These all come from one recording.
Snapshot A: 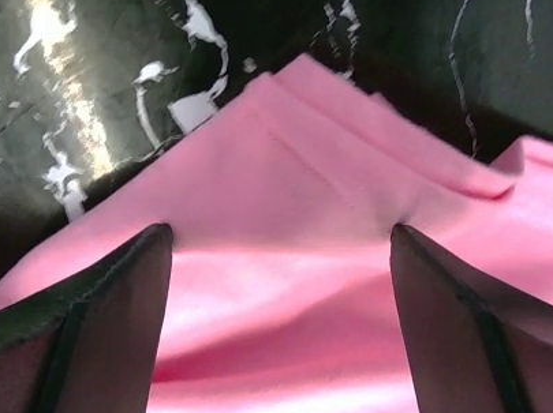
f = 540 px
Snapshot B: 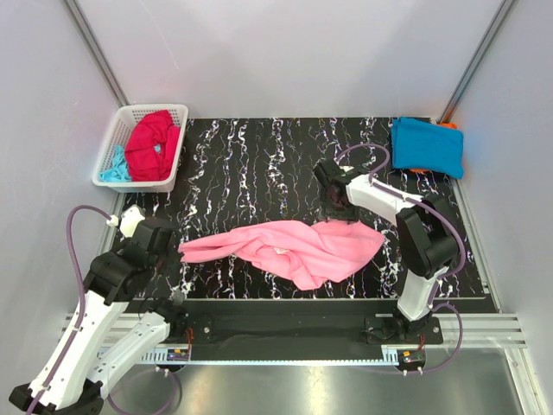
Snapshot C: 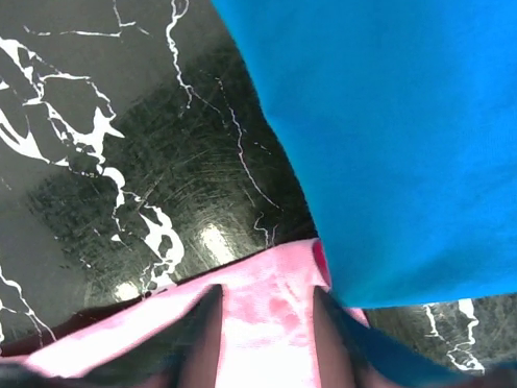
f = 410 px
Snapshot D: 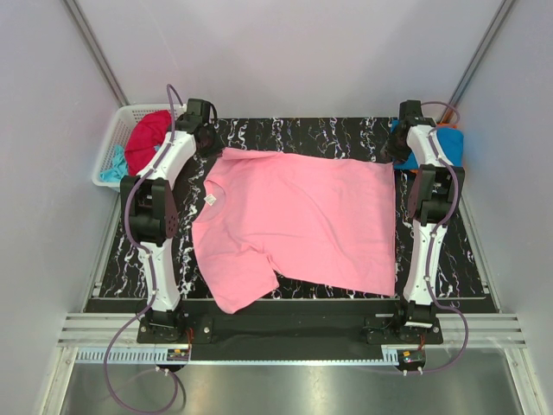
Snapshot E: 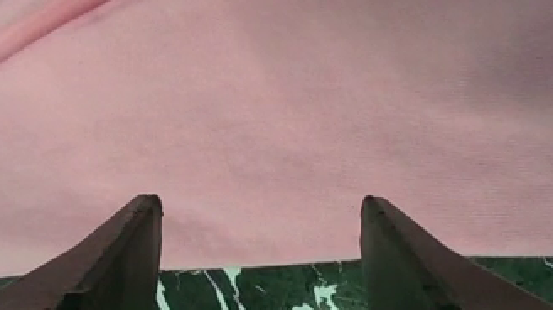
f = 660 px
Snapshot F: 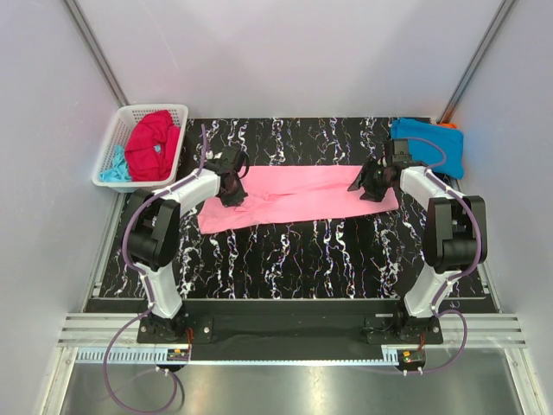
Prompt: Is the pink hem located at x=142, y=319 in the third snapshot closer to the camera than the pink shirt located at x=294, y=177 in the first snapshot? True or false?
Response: false

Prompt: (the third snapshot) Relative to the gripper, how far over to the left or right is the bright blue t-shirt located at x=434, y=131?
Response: 4.7 centimeters to the right

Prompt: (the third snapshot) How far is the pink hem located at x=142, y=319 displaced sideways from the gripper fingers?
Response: 5.9 centimeters to the left

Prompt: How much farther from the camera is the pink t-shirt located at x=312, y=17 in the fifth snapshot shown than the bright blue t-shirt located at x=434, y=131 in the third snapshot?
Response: 7.3 centimeters

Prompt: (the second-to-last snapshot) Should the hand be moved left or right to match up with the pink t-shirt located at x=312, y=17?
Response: right

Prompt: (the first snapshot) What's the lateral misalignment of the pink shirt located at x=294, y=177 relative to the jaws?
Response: 0.4 centimeters to the right

